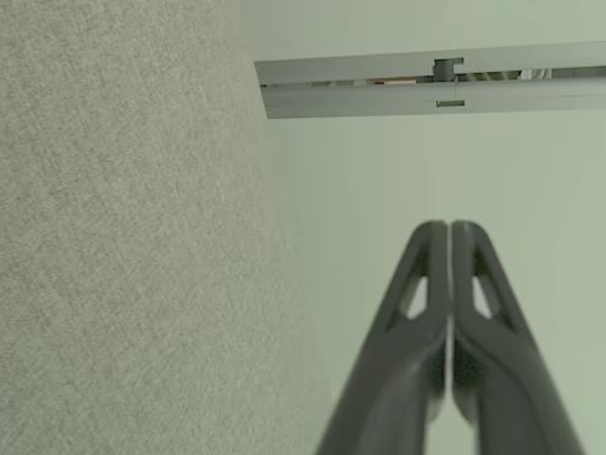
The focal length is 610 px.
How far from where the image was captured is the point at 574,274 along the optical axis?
2.720 ft

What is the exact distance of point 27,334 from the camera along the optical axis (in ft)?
0.69

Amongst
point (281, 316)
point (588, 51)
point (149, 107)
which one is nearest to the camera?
point (149, 107)

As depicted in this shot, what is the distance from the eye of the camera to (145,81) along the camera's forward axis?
0.28m

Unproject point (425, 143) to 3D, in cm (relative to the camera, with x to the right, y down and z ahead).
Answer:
(15.8, -10.9, 76.4)

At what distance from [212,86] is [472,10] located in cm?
42.7

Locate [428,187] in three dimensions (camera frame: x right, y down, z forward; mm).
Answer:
(168, -53, 801)

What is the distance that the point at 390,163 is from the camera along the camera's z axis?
792 millimetres

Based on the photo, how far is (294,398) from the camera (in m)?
0.45

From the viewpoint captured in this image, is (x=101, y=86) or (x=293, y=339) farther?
(x=293, y=339)

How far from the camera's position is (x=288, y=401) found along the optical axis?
44.1 cm

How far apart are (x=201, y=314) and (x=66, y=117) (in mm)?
125

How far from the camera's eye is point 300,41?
0.73 metres

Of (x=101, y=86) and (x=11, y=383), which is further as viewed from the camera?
(x=101, y=86)

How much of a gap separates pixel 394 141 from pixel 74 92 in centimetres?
57.8

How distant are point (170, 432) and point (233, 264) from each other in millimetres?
102

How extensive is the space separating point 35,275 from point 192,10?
170 mm

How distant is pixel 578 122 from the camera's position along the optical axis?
69.8 centimetres

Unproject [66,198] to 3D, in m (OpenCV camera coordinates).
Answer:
(-0.080, -0.010, 0.229)

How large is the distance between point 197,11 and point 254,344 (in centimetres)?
19.3

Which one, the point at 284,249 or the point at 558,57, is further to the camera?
the point at 558,57

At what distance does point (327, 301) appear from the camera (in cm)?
96.2

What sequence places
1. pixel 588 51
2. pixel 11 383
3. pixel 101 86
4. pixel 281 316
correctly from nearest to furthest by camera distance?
pixel 11 383
pixel 101 86
pixel 281 316
pixel 588 51
